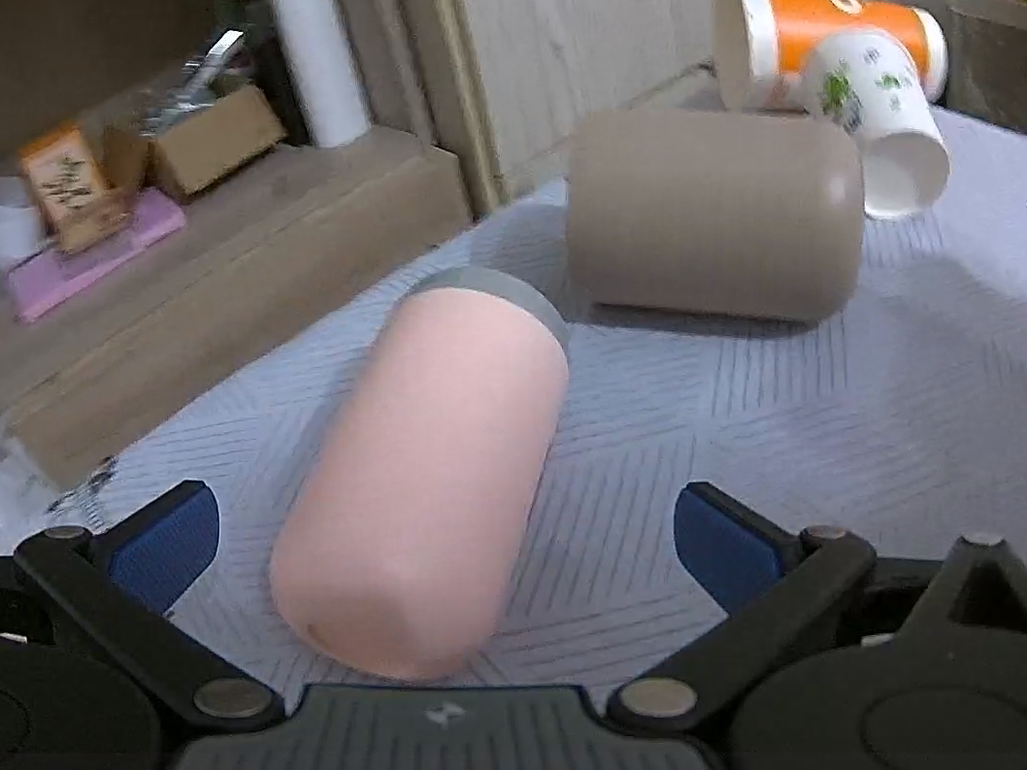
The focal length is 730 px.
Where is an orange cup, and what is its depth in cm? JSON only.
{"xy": [768, 28], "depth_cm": 34.0}
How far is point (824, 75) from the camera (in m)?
0.304
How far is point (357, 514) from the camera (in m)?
0.167
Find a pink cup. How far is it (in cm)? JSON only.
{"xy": [395, 550], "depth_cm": 16.3}
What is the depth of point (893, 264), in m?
0.267
